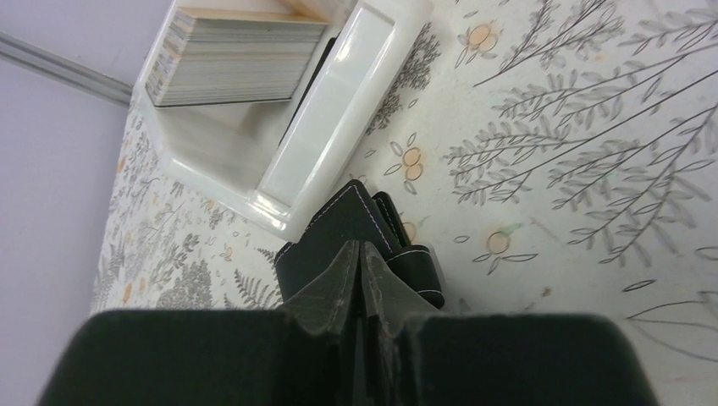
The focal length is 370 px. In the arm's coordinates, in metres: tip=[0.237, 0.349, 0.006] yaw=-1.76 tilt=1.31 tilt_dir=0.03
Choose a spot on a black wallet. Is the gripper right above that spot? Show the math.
Black wallet: at (357, 216)
Spot straight below the gripper: (388, 260)
Gap right in the picture: about -0.004 m
Gap up in the picture: about 0.017 m
Picture right, in the arm's axes = (cos(yaw), sin(yaw)) = (cos(-1.76), sin(-1.76)) = (-0.188, -0.982)
Picture up, in the arm's axes = (-sin(yaw), cos(yaw)) = (0.982, -0.188)
Move = gap right * picture right + gap up * picture up = -0.004 * (-0.188, -0.982) + 0.017 * (0.982, -0.188) = (0.017, 0.001) m
Goal = tip + move = (0.237, 0.349) + (0.017, 0.001) = (0.254, 0.350) m
Length of the move = sqrt(0.017^2 + 0.001^2) = 0.017 m
Lined up (within 0.02 m)? 0.017 < 0.02, so yes
